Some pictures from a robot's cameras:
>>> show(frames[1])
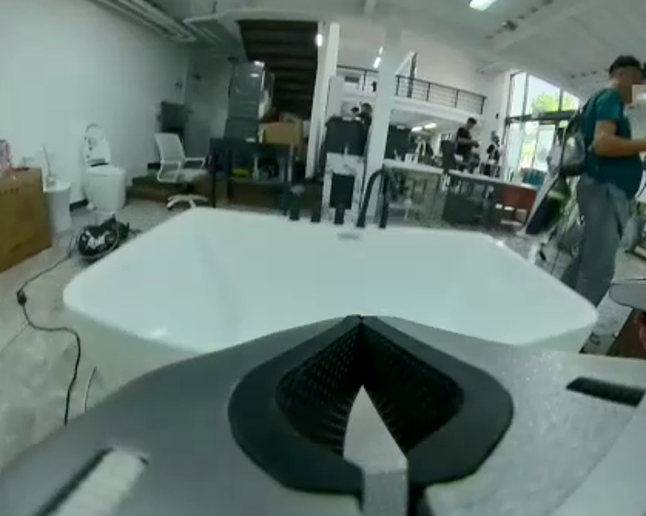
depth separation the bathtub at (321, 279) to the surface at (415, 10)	0.8 m.
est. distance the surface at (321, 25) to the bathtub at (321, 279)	3.8 m.
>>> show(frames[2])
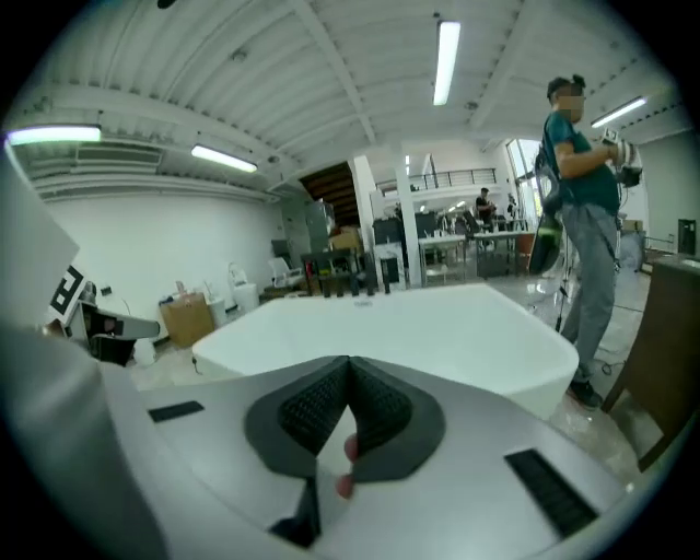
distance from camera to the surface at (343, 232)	3.4 m.
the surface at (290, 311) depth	1.1 m.
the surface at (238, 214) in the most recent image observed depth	3.4 m.
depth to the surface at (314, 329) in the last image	1.0 m.
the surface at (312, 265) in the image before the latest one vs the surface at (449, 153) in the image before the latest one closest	The surface at (312, 265) in the image before the latest one.
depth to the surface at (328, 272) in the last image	3.5 m.
